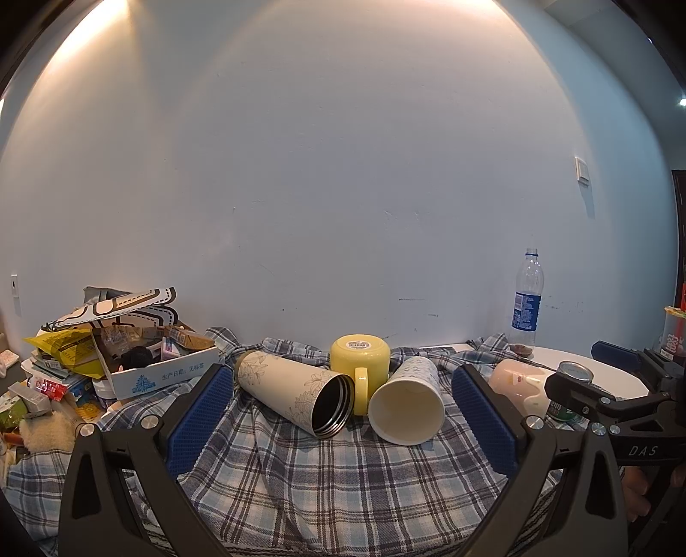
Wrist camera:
I'd like the distance from the camera to the spot at pixel (294, 342).
=> I'd estimate 19.9 in.
I want to know how far the spot at pixel (219, 124) is from the camera.
=> 17.2 in or so.
Is it the spot at pixel (521, 355) or the spot at pixel (314, 508) that's closer to the camera?
=> The spot at pixel (314, 508) is the nearer one.
What's the distance to the spot at pixel (204, 264) from the camera position?
=> Approximately 19.2 in.
does the spot at pixel (332, 388) exceed 29 in in distance from the camera
=> No
Estimate the camera's range to the spot at pixel (537, 204).
=> The camera is 21.9 in from the spot at pixel (537, 204).
How far from the spot at pixel (294, 342) is the spot at pixel (537, 204)?
=> I get 28.6 in.
Let me check the distance from the spot at pixel (204, 264) to the spot at pixel (332, 388).
=> Close to 14.4 in.
